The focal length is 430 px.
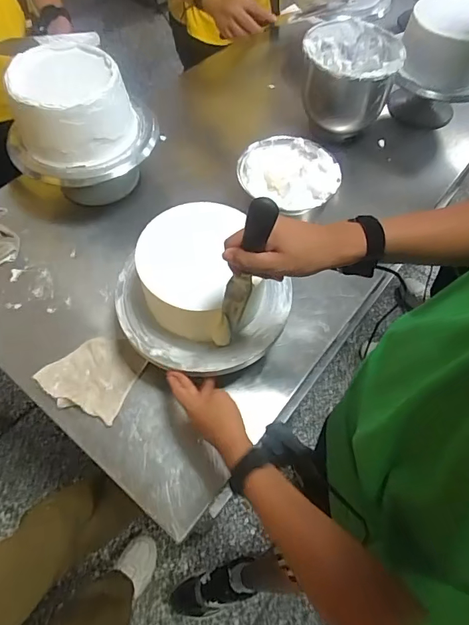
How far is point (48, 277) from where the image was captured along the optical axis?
2.781 feet

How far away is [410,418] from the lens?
0.373 m

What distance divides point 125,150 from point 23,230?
0.270 metres

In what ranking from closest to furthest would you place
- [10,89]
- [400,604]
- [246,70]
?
[400,604] < [10,89] < [246,70]

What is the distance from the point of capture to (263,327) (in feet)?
2.289

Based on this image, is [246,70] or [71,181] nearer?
[71,181]

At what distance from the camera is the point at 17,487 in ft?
4.490

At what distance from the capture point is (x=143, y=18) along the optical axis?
2.348 m

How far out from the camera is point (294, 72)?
114.2 cm

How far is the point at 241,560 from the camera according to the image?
1.212m

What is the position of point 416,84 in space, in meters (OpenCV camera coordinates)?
(0.423, -0.531, 0.945)

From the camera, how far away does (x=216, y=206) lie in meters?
0.663

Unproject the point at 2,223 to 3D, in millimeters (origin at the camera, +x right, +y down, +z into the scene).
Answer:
(-468, -182, 877)

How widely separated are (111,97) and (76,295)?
0.366 metres

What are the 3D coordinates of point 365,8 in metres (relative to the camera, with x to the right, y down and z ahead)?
(0.361, -0.838, 1.115)

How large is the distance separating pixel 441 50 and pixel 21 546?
126.3cm

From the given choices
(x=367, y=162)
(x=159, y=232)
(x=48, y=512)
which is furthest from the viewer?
(x=367, y=162)

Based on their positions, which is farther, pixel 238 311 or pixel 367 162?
pixel 367 162

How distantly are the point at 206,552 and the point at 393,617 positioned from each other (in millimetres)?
1012

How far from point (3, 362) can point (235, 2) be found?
846 mm

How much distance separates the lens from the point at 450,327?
37.1 cm

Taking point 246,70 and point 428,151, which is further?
point 246,70

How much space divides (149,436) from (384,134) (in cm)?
91.2
